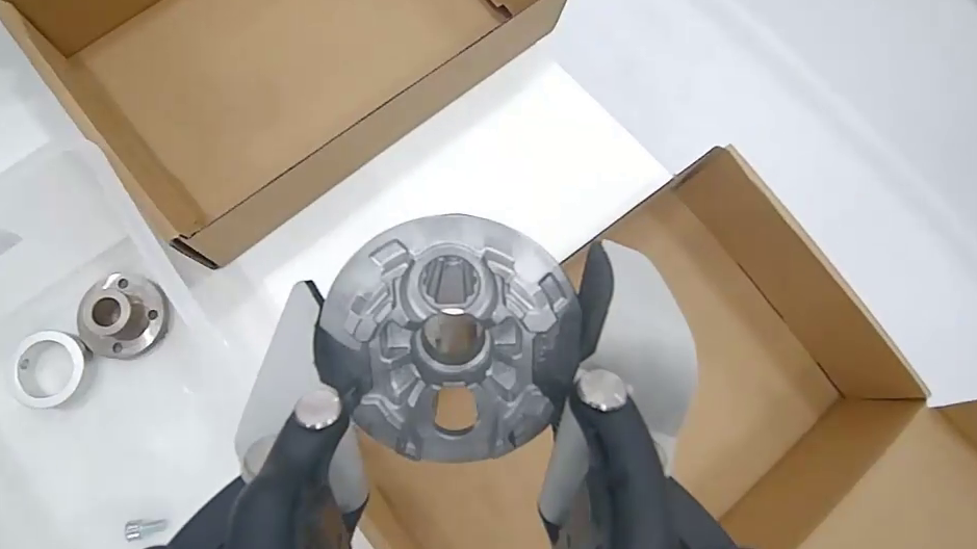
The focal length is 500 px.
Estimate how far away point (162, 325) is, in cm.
32.4
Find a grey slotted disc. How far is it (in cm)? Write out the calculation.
Location: (447, 377)
Edge pixels: (405, 455), (491, 221)
Apparent size = √((491 − 405)² + (455 − 221)²) = 249 px
Real size ≈ 5.5 cm
Distance = focal length × real size ÷ apparent size = 500 × 5.5 ÷ 249 = 11.0 cm
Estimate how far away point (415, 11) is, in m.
0.40
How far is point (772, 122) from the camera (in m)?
1.12
